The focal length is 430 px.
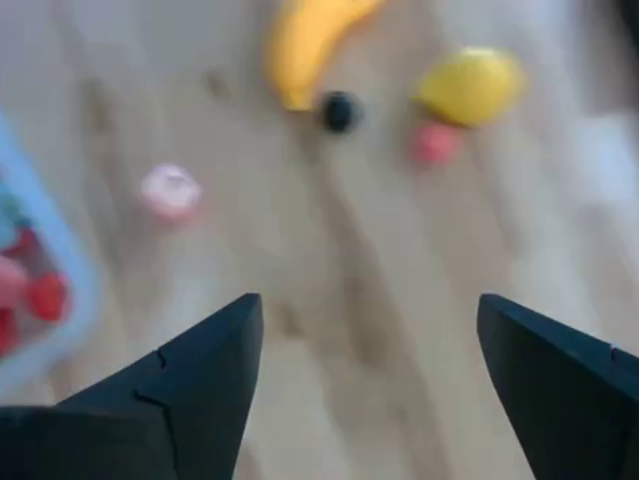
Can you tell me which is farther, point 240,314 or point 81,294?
point 81,294

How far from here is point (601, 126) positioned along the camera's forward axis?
0.911 feet

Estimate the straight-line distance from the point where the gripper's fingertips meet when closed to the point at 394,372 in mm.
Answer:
154

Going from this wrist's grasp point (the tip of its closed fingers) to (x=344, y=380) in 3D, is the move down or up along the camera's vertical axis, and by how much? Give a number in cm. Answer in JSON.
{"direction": "down", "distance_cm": 6.1}

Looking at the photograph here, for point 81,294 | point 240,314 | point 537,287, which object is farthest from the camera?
point 537,287

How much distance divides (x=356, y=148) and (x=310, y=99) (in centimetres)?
3.9

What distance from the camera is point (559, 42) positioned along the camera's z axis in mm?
281

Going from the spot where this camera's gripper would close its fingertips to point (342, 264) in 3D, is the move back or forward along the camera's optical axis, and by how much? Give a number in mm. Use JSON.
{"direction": "forward", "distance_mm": 143}

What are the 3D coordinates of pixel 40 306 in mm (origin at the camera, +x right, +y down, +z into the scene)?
(-132, 31, 212)

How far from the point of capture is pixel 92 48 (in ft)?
0.822

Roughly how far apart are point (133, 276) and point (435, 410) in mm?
186

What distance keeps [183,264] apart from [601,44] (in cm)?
30.8

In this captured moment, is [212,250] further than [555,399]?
Yes

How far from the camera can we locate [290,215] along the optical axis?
25.2 cm

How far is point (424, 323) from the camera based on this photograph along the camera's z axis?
0.830 ft

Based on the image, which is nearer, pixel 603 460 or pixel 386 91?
pixel 603 460

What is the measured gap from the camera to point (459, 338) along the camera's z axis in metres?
0.254

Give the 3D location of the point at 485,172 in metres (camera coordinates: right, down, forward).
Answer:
(0.104, -0.042, 0.266)

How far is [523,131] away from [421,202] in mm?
85

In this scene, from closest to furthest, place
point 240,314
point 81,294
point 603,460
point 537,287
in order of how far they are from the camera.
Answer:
point 603,460 → point 240,314 → point 81,294 → point 537,287

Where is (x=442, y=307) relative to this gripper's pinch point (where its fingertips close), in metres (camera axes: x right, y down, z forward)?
(0.057, 0.022, 0.147)

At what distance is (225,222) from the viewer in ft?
0.813

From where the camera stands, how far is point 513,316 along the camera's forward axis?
9.0 cm

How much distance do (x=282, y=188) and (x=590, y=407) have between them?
205mm

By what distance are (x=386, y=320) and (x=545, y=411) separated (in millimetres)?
173

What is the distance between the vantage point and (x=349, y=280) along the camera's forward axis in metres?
0.251

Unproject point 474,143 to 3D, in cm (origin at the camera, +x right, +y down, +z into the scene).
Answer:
(9.8, -6.1, 26.8)
